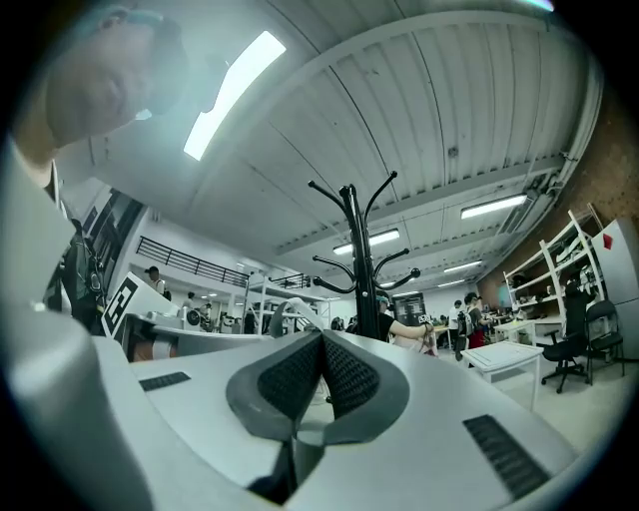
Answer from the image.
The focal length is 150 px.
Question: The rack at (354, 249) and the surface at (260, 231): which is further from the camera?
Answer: The surface at (260, 231)

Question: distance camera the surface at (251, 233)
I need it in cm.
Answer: 293.3 cm

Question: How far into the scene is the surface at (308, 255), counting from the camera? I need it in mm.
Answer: 3629 mm

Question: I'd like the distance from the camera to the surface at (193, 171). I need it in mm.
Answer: 1425 mm

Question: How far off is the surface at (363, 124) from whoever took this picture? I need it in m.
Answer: 1.158 m

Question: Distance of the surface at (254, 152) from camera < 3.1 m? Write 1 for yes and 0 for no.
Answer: 1

